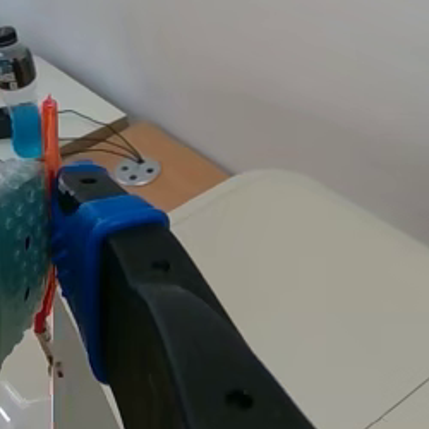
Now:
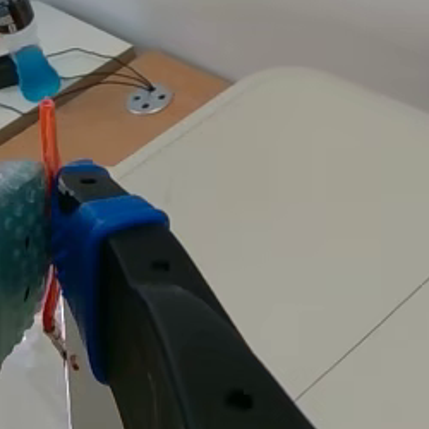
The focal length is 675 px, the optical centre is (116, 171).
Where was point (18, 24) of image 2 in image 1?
[19, 83]
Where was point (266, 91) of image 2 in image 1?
[258, 191]
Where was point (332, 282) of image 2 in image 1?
[305, 393]
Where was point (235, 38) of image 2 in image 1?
[228, 125]
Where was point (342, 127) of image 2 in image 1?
[327, 238]
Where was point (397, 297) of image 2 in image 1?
[366, 416]
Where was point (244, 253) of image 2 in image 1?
hidden
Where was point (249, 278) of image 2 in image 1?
hidden
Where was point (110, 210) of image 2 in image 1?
on the gripper
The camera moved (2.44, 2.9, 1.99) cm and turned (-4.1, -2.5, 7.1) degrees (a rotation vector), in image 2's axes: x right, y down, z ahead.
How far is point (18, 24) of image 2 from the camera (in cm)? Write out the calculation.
In image 1: (19, 83)
Lens distortion: small
Without the rotation = (19, 83) rotated by (4.1, 2.5, -7.1) degrees = (35, 45)
Shift in y = 45 - 24 = 21 px
Pixels from centre = 45 - 171 = -126 px
Depth = (focal length * move down - pixels from centre * move ahead) / shift = (675 * 2.9 - (-126) * 1.99) / 21 = (1957.5 - (-250.74)) / 21 = 2208.24 / 21 = 105.2 cm
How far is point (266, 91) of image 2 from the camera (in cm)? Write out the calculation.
In image 1: (258, 191)
Lens distortion: small
Without the rotation = (258, 191) rotated by (4.1, 2.5, -7.1) degrees = (288, 123)
Shift in y = 123 - 91 = 32 px
Pixels from centre = 123 - 171 = -48 px
Depth = (focal length * move down - pixels from centre * move ahead) / shift = (675 * 2.9 - (-48) * 1.99) / 32 = (1957.5 - (-95.52)) / 32 = 2053.02 / 32 = 64.2 cm
